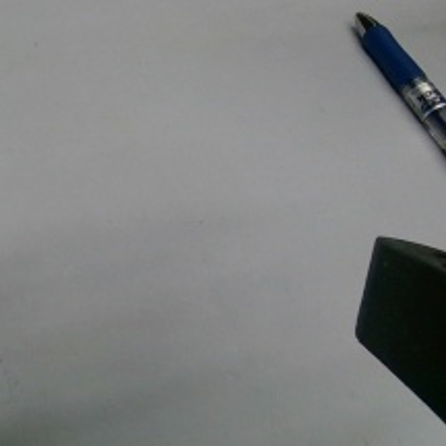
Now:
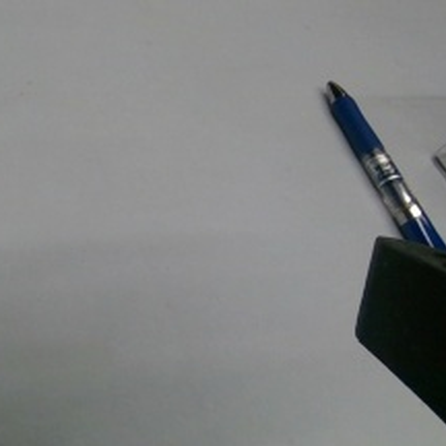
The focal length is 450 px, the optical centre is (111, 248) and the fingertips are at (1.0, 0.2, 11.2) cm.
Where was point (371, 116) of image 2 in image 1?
[408, 43]
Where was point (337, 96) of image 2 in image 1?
[368, 27]
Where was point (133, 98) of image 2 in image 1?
[146, 50]
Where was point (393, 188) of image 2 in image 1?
[440, 118]
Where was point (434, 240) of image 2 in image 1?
out of view
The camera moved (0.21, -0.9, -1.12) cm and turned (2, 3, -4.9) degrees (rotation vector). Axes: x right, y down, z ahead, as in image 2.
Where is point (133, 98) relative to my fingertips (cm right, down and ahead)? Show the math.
Same point in image 1: (146, 50)
Lens distortion: small
With the camera's turn undone = (146, 50) rotated by (-2, -3, 4.9) degrees = (138, 72)
Disparity in y = 72 - 98 = -26 px
Pixels from centre = 72 - 248 = -176 px
Depth = (focal length * move down - pixels from centre * move ahead) / disparity = (450 * (-0.9) - (-176) * (-1.12)) / (-26) = (-405 - 197.12) / (-26) = -602.12 / (-26) = 23.2 cm
Right of the camera = (x - centre x) * depth / focal length = (133 - 111) * 23.2 / 450 = 1.1 cm
Down from the camera = (y - centre y) * depth / focal length = (98 - 248) * 23.2 / 450 = -7.7 cm
From the fingertips = (right, down, depth) - fingertips = (1.1, -7.7, 23.2) - (1.0, 0.2, 11.2) = (0.1, -7.9, 12.0) cm
Between the fingers? no
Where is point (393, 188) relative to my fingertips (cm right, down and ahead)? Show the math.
Same point in image 1: (440, 118)
Lens distortion: small
With the camera's turn undone = (440, 118) rotated by (-2, -3, 4.9) degrees = (411, 165)
Disparity in y = 165 - 188 = -23 px
Pixels from centre = 165 - 248 = -83 px
Depth = (focal length * move down - pixels from centre * move ahead) / disparity = (450 * (-0.9) - (-83) * (-1.12)) / (-23) = (-405 - 92.96) / (-23) = -497.96 / (-23) = 21.7 cm
Right of the camera = (x - centre x) * depth / focal length = (393 - 111) * 21.7 / 450 = 13.6 cm
Down from the camera = (y - centre y) * depth / focal length = (188 - 248) * 21.7 / 450 = -2.9 cm
From the fingertips = (right, down, depth) - fingertips = (13.6, -2.9, 21.7) - (1.0, 0.2, 11.2) = (12.6, -3.1, 10.5) cm
Between the fingers? no
